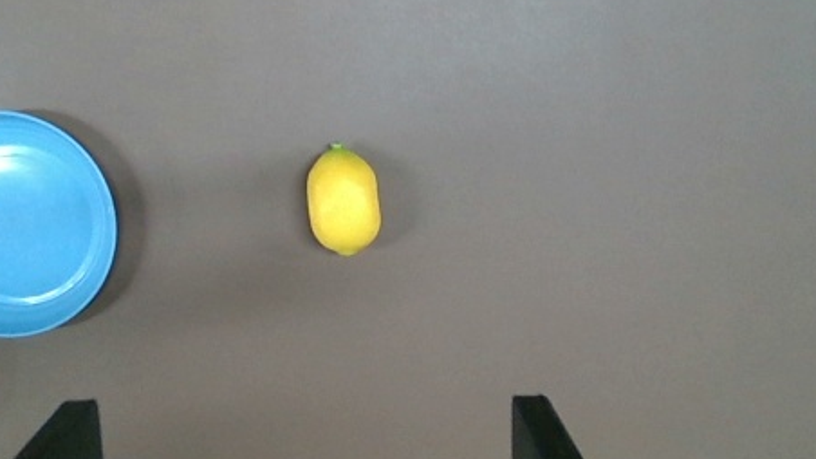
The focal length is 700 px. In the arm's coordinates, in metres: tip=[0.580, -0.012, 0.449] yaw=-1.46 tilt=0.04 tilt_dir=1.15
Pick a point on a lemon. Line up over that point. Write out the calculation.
Lemon: at (345, 201)
Spot straight below the gripper: (354, 179)
Offset right in the image ≈ -0.007 m
Offset up in the image ≈ -0.017 m
Image right, in the arm's axes = (cos(yaw), sin(yaw)) = (cos(-1.46), sin(-1.46)) = (0.111, -0.994)
Image up, in the arm's axes = (-sin(yaw), cos(yaw)) = (0.994, 0.111)
Move = offset right × image right + offset up × image up = -0.007 × (0.111, -0.994) + (-0.017) × (0.994, 0.111) = (-0.018, 0.005) m
Goal = tip + move = (0.580, -0.012) + (-0.018, 0.005) = (0.562, -0.007) m
Distance to move = √((-0.018)² + 0.005²) = 0.019 m
Already lined up (within 0.02 m)? 0.019 < 0.02, so yes
